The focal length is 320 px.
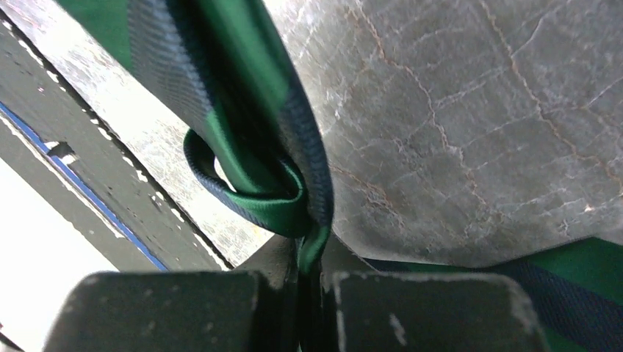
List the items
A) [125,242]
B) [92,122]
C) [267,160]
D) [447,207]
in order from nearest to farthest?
[267,160], [447,207], [92,122], [125,242]

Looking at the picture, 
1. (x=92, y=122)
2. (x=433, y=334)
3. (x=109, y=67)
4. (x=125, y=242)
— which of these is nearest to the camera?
(x=433, y=334)

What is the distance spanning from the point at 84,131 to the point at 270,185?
0.176 m

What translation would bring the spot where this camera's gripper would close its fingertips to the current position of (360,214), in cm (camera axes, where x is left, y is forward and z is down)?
(-2.7, 1.2, 0.2)

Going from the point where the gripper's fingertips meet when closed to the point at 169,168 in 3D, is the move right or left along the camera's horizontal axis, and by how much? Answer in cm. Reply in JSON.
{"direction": "left", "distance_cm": 8.3}

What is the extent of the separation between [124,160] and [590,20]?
0.760ft

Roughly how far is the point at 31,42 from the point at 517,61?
0.242m

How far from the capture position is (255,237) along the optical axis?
0.197m

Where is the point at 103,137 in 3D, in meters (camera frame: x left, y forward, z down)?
(0.129, 0.197, -0.025)

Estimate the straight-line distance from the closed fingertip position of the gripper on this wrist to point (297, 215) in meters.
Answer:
0.059

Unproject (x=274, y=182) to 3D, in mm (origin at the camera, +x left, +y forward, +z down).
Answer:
(10, 89, 1)

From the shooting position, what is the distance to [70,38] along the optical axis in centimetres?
16.6

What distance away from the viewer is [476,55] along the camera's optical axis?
11.0 cm

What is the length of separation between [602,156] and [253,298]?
13.8cm

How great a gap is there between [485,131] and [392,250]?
0.249 feet

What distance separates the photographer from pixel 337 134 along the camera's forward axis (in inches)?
5.64

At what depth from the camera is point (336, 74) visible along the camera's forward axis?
0.130 m

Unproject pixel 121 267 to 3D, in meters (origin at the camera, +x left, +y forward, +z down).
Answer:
(0.160, 0.267, 0.077)

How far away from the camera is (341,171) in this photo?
6.00 inches

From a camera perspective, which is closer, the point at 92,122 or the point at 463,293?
the point at 463,293

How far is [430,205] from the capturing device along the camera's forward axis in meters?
0.146

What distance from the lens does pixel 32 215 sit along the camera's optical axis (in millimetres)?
277

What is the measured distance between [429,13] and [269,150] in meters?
0.075

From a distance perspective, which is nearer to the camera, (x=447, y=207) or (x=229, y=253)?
(x=447, y=207)

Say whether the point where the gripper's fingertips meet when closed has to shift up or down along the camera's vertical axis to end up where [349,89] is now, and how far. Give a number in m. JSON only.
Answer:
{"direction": "up", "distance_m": 0.053}

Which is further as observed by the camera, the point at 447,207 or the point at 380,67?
the point at 447,207

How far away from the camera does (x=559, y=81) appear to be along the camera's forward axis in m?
0.106
